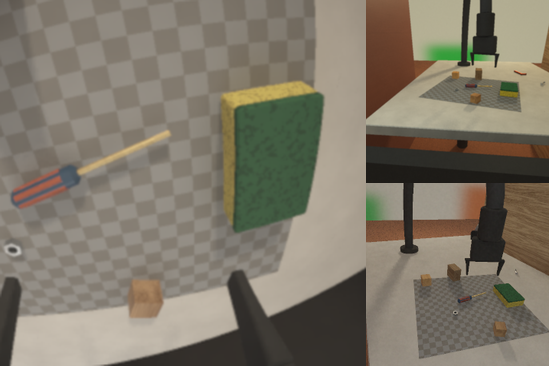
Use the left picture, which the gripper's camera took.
how far behind the sponge at (269, 152), depth-wise, is the nut at (13, 249)? [inches]

1.1 inches.

The block at (144, 298) from pixel (40, 37), distance? [inches]

8.4 inches.

is the block at (144, 298) closer than 17 inches to the camera
True or false?

True.

Say whether the screwdriver at (68, 176) is located less than 4.9 inches from the camera that shot this. True or false?

False.

Depth to pixel (310, 32), please. [inches]

6.8 inches.

